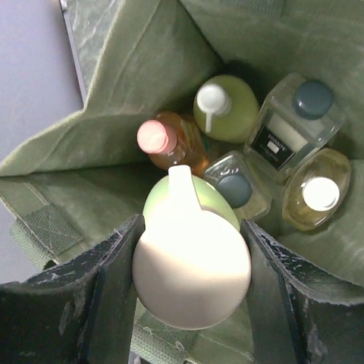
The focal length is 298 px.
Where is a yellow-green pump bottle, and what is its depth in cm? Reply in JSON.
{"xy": [227, 106], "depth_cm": 31.5}
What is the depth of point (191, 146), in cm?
33.3
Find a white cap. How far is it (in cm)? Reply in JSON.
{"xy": [320, 193], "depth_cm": 26.5}
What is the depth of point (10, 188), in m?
0.184
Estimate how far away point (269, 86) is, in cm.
34.8
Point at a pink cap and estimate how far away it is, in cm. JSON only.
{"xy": [171, 145], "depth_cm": 30.0}
